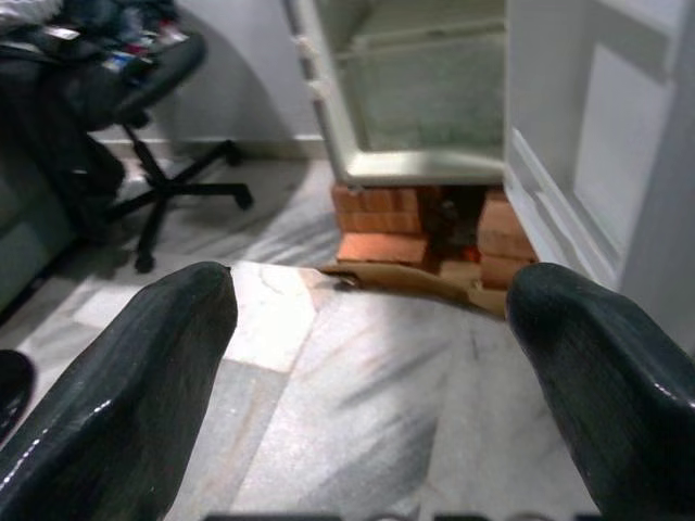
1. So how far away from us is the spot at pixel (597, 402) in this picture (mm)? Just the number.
70
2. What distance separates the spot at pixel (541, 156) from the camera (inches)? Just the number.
24.7
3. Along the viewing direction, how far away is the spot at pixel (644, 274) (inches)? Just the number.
14.4
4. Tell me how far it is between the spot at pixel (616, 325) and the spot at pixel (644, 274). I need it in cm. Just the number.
36.0
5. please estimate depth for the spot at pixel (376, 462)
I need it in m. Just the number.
0.766
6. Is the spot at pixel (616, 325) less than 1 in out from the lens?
No
